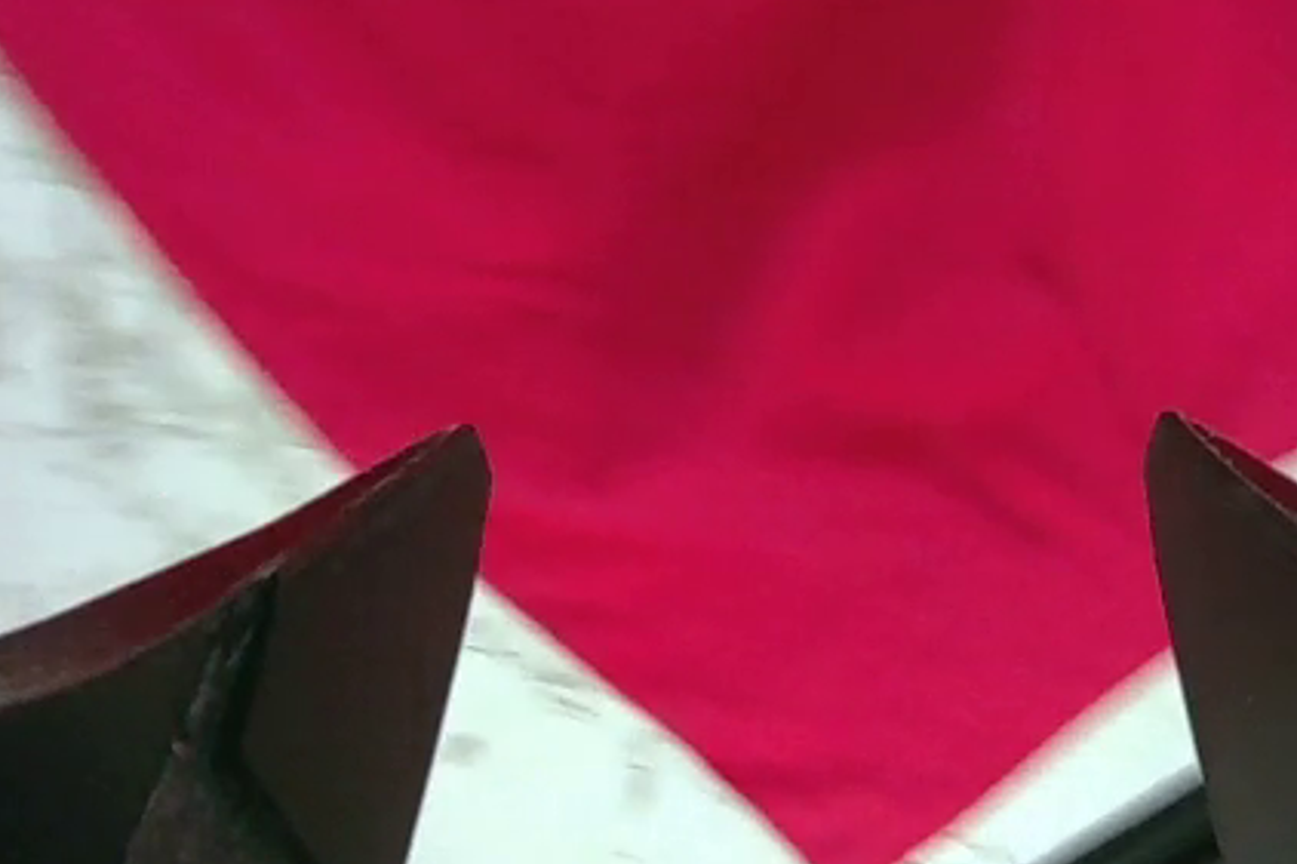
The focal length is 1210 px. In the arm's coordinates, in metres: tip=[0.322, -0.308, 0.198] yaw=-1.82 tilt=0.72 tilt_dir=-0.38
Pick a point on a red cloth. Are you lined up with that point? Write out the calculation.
Red cloth: pixel (794, 41)
Where the gripper would land if it went straight down: (741, 267)
Offset right in the image ≈ 0.014 m
Offset up in the image ≈ 0.059 m
Image right, in the arm's axes = (cos(yaw), sin(yaw)) = (cos(-1.82), sin(-1.82)) = (-0.247, -0.969)
Image up, in the arm's axes = (-sin(yaw), cos(yaw)) = (0.969, -0.247)
Move = offset right × image right + offset up × image up = 0.014 × (-0.247, -0.969) + 0.059 × (0.969, -0.247) = (0.054, -0.028) m
New position = tip + move = (0.322, -0.308) + (0.054, -0.028) = (0.376, -0.336) m
Distance to move = √(0.054² + (-0.028)²) = 0.061 m
Lined up (within 0.02 m)? 0.061 ≥ 0.02, so no
